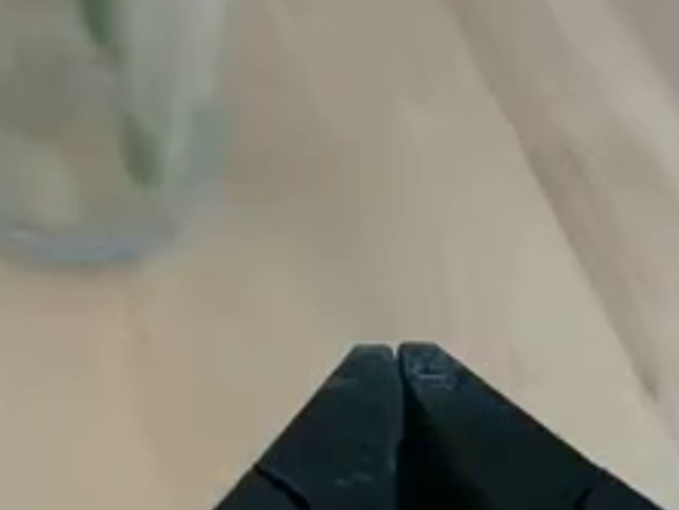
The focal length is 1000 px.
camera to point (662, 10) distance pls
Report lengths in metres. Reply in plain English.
Point (662, 10) sits 0.271 metres from the camera.
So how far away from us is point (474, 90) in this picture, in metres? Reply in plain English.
From where the picture was taken, point (474, 90) is about 0.241 metres away.
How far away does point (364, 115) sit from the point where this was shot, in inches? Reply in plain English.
Point (364, 115) sits 9.0 inches from the camera.
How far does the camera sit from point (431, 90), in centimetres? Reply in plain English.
Along the camera's viewing axis, point (431, 90) is 23.8 centimetres out.
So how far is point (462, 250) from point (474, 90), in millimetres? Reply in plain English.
The real-world distance between point (462, 250) and point (474, 90) is approximately 48 millimetres.
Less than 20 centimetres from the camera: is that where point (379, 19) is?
nope
